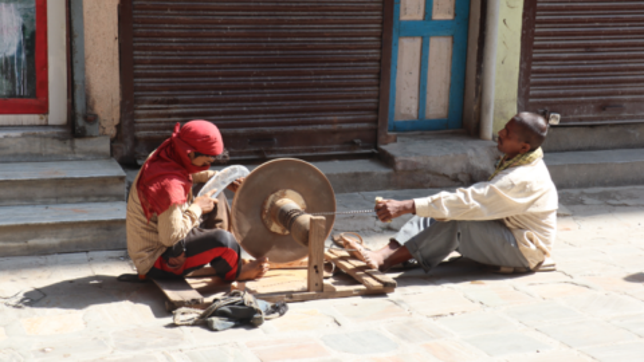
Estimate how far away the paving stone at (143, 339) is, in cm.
387.5
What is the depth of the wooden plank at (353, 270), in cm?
479.3
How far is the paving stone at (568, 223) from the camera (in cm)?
638.5
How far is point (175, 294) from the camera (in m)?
4.297
